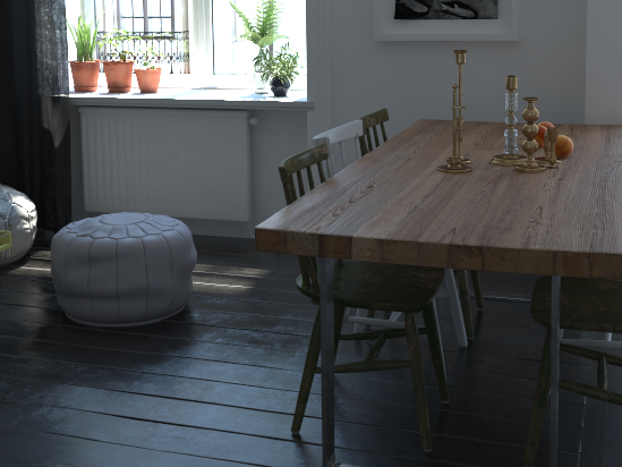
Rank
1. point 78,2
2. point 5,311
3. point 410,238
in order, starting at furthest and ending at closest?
point 78,2 → point 5,311 → point 410,238

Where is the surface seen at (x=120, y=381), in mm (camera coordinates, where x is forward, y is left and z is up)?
(3507, 660, -508)

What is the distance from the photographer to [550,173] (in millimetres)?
3335

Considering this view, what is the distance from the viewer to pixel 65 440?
3.07 metres

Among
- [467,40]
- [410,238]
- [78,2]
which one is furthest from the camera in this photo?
[78,2]

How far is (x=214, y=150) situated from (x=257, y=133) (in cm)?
25

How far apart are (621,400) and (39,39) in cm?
368

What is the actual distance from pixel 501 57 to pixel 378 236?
2417mm

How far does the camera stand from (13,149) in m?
5.47

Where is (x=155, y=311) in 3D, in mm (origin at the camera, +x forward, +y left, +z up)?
(4061, 627, -310)

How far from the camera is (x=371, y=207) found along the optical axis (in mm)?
2855

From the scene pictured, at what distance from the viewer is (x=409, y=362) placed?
2989 mm

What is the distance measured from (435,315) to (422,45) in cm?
183

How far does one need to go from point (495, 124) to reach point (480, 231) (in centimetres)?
203

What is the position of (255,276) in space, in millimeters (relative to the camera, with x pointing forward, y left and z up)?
(4731, 262, -196)

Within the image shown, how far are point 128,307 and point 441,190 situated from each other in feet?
4.98

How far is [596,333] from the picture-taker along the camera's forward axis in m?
3.95

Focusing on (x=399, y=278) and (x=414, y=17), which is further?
(x=414, y=17)

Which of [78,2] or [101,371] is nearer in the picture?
[101,371]

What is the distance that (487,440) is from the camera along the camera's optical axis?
3.07m

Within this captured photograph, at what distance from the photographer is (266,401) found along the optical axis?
334 centimetres

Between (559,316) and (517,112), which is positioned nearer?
(559,316)

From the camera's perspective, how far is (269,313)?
4207mm
